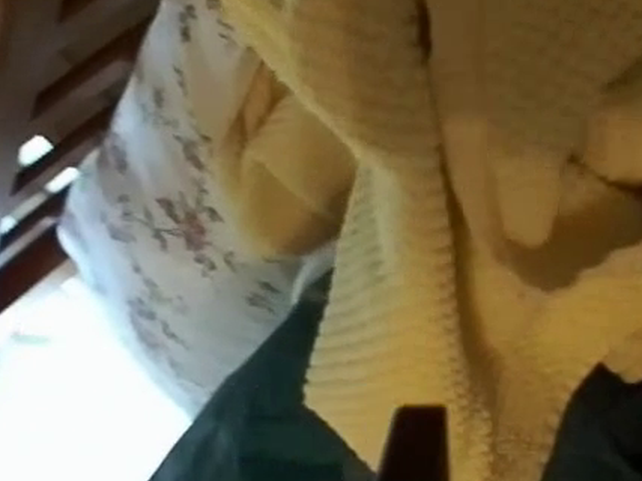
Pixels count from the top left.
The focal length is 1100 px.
Input: distance camera the spot at (11,311)
Tell me briefly.
Output: Close to 86.1 cm.
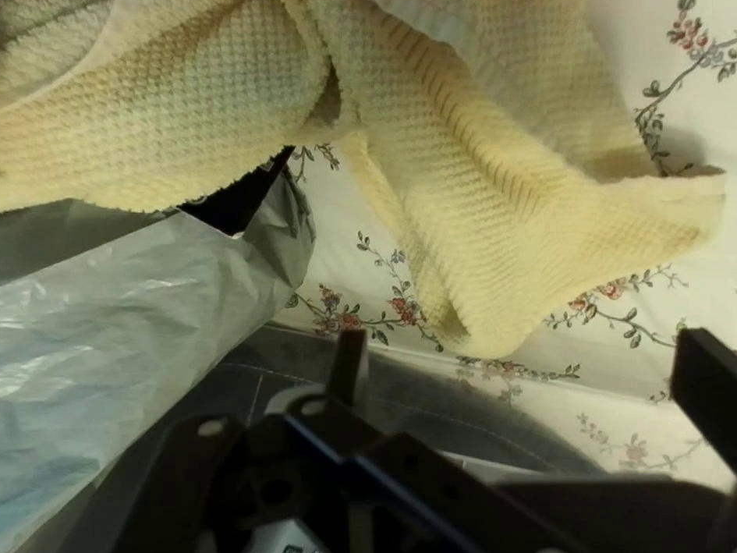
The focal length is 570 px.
Input: distance camera the spot at (441,242)
Tell me briefly.
Output: Close to 27.6 cm.
